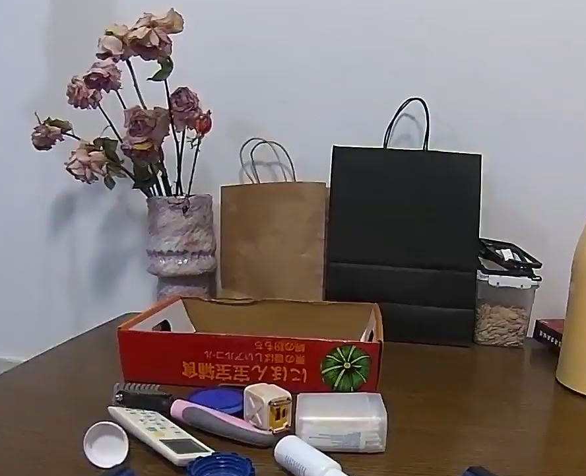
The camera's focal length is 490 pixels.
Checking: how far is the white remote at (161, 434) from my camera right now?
about 40.3cm
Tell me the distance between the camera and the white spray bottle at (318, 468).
about 34.5cm
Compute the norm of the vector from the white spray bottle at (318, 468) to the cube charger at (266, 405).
about 11.0cm
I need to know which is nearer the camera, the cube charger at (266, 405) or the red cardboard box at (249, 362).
the cube charger
